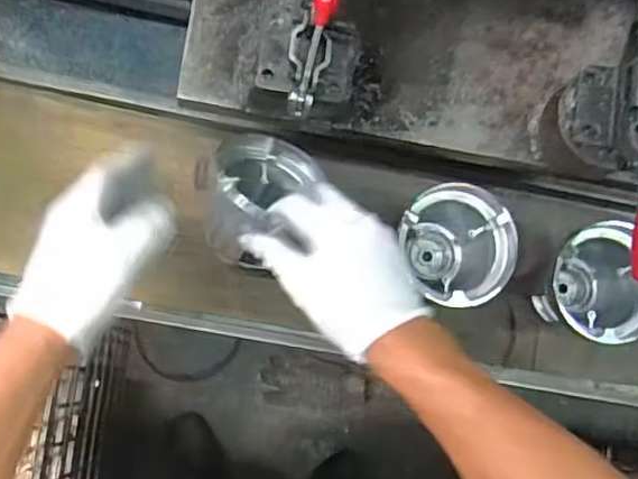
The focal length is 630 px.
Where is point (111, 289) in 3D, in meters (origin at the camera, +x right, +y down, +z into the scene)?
(-0.127, 0.031, 0.377)

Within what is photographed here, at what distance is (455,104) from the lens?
0.467 metres

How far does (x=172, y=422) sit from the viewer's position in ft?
4.103

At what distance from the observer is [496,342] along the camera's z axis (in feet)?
1.889

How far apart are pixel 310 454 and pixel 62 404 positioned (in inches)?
25.11

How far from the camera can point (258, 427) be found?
128.4 cm

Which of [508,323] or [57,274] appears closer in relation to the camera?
[57,274]

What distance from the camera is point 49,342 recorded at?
1.186ft

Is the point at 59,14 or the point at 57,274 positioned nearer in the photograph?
the point at 57,274

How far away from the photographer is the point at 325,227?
418 mm

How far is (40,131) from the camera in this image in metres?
0.525

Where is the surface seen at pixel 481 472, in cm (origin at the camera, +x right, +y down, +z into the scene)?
(9.8, 14.2, 38.0)

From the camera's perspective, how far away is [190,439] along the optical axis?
125.7 centimetres

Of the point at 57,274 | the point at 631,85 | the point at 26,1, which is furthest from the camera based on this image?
the point at 26,1

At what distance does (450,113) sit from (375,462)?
3.203 ft

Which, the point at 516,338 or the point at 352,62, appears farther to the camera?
the point at 516,338

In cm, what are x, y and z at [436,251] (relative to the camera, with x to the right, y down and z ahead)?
(10.2, 1.3, 56.7)

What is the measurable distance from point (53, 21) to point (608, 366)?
60.9cm

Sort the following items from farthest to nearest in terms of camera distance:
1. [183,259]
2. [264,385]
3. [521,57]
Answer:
[264,385]
[183,259]
[521,57]

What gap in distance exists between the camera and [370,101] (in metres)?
0.458

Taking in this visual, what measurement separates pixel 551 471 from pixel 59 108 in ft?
1.505

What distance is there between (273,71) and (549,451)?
276 mm

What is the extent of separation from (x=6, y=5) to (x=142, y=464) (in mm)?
911
